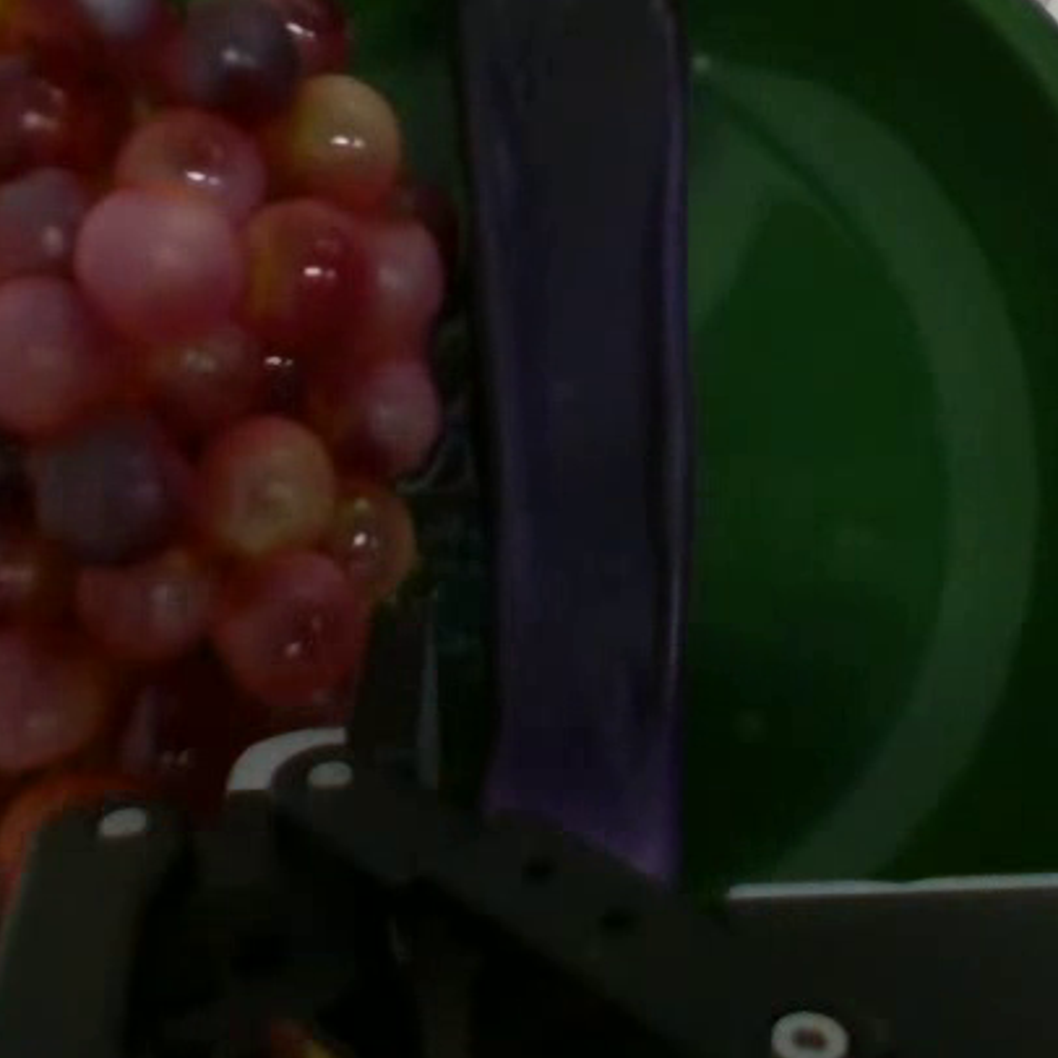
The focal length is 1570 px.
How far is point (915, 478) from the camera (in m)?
0.254
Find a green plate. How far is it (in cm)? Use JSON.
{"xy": [939, 483], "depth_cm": 25.4}
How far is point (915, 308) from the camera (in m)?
0.259
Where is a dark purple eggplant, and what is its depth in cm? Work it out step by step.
Pixel: (577, 392)
Edges: (487, 397), (688, 395)
Apparent size = √((688 − 487)² + (397 − 395)²) = 201 px
Actual size ≈ 3.0 cm
Distance from the camera = focal length × actual size / apparent size = 1570 × 3.0 / 201 = 23.4 cm
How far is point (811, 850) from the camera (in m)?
0.244
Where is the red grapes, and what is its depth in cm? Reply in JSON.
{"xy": [170, 402], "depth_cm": 21.0}
